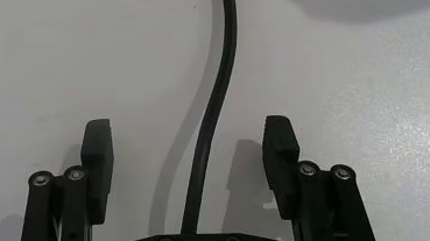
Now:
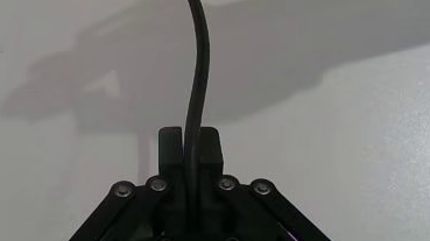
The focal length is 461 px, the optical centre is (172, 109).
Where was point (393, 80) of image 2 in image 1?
out of view
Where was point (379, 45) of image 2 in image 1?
out of view
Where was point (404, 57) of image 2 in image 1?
out of view
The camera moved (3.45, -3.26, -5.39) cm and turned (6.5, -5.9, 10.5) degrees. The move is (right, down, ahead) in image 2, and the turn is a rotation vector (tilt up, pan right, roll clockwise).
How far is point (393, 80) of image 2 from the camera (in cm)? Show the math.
Match in image 1: out of view, so can't triangulate
Estimated depth ≈ 24.3 cm
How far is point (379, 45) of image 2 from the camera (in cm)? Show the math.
Match in image 1: out of view, so can't triangulate
Estimated depth ≈ 25.2 cm
